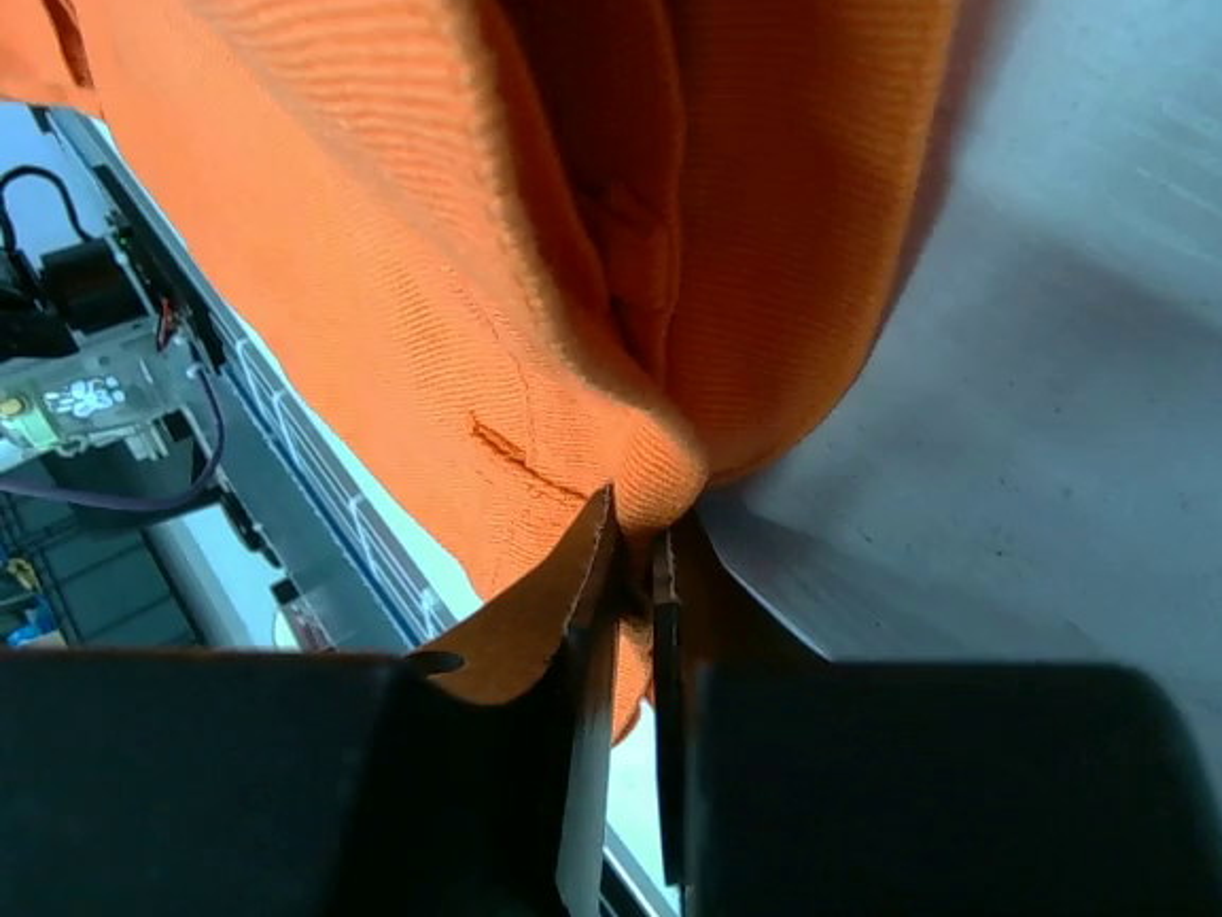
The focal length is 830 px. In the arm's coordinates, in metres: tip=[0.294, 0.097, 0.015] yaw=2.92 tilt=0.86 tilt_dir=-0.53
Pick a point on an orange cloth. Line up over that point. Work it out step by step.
Orange cloth: pixel (618, 260)
Spot straight below the gripper: (665, 500)
Gap right in the picture ≈ 0.010 m, after correcting for the viewing angle (in raw pixels, the point is left of the landing spot)
Gap up in the picture ≈ 0.057 m
Picture right, in the arm's axes = (cos(yaw), sin(yaw)) = (cos(2.92), sin(2.92)) = (-0.976, 0.220)
Picture up, in the arm's axes = (-sin(yaw), cos(yaw)) = (-0.220, -0.976)
Move = gap right * picture right + gap up * picture up = 0.010 * (-0.976, 0.220) + 0.057 * (-0.220, -0.976) = (-0.022, -0.053) m
Target = tip + move = (0.294, 0.097) + (-0.022, -0.053) = (0.272, 0.044) m
Length of the move = sqrt((-0.022)^2 + (-0.053)^2) = 0.057 m
Lined up before the move (within 0.02 m)? 0.057 >= 0.02, so no
